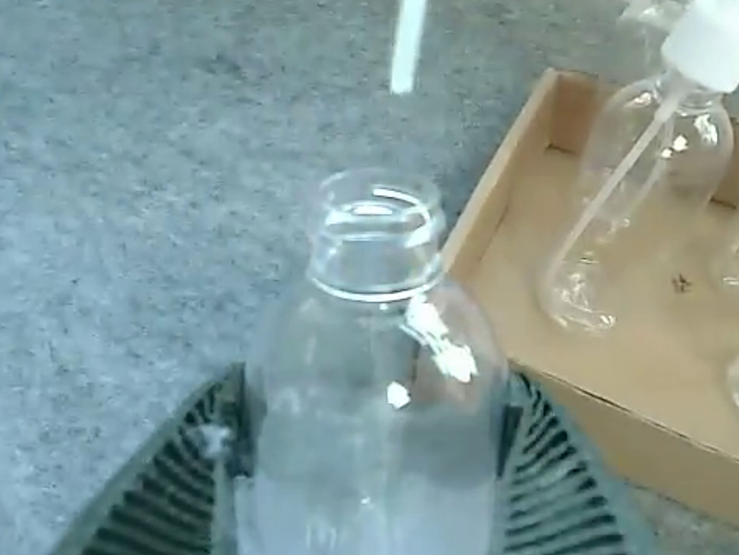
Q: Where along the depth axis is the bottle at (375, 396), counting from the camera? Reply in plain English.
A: The camera is separated from the bottle at (375, 396) by 11.0 cm.
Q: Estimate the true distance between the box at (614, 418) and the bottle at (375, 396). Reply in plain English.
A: The direct distance between the box at (614, 418) and the bottle at (375, 396) works out to 11.9 cm.
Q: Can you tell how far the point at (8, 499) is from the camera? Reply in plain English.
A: The depth of the point at (8, 499) is 21.8 cm.
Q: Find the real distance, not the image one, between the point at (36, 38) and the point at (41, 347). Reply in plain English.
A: Measured point to point, the point at (36, 38) and the point at (41, 347) are 19.7 cm apart.
